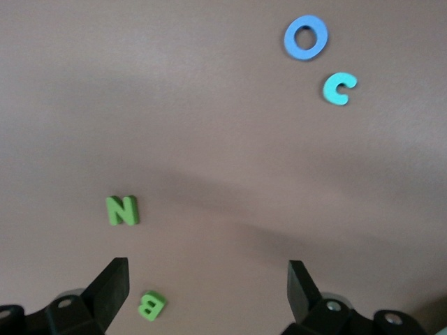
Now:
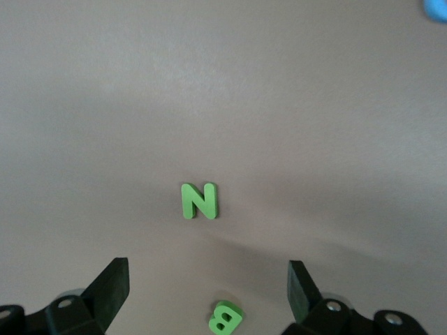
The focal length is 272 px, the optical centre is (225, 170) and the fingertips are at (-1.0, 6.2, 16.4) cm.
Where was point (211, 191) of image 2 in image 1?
[129, 203]
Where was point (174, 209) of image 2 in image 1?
[103, 216]
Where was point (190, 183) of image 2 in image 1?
[114, 196]
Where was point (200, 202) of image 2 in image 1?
[121, 211]
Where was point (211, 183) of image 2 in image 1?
[128, 197]
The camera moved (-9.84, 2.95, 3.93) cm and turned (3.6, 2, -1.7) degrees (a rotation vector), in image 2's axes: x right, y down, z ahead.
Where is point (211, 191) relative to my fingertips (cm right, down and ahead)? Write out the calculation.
Same point in image 1: (129, 203)
Lens distortion: small
With the camera's turn undone = (129, 203) rotated by (-3.6, -2, 1.7) degrees = (116, 218)
Disparity in x = 116 - 211 = -95 px
Pixels from centre = 116 - 225 = -109 px
Depth = (focal length * move right - pixels from centre * move ahead) / disparity = (272 * (-9.84) - (-109) * 3.93) / (-95) = (-2676.48 - (-428.37)) / (-95) = -2248.11 / (-95) = 23.7 cm
Right of the camera = (x - centre x) * depth / focal length = (211 - 225) * 23.7 / 272 = -1.2 cm
Down from the camera = (y - centre y) * depth / focal length = (191 - 170) * 23.7 / 272 = 1.8 cm
Offset = (right, down, depth) - fingertips = (-1.2, 1.8, 23.7) - (-1.0, 6.2, 16.4) = (-0.2, -4.4, 7.3) cm
Between the fingers? no
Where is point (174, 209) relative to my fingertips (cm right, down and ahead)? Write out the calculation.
Same point in image 1: (103, 216)
Lens distortion: small
With the camera's turn undone = (103, 216) rotated by (-3.6, -2, 1.7) degrees = (88, 231)
Disparity in x = 88 - 174 = -86 px
Pixels from centre = 88 - 225 = -137 px
Depth = (focal length * move right - pixels from centre * move ahead) / disparity = (272 * (-9.84) - (-137) * 3.93) / (-86) = (-2676.48 - (-538.41)) / (-86) = -2138.07 / (-86) = 24.9 cm
Right of the camera = (x - centre x) * depth / focal length = (174 - 225) * 24.9 / 272 = -4.7 cm
Down from the camera = (y - centre y) * depth / focal length = (209 - 170) * 24.9 / 272 = 3.6 cm
Offset = (right, down, depth) - fingertips = (-4.7, 3.6, 24.9) - (-1.0, 6.2, 16.4) = (-3.7, -2.6, 8.5) cm
Between the fingers? no
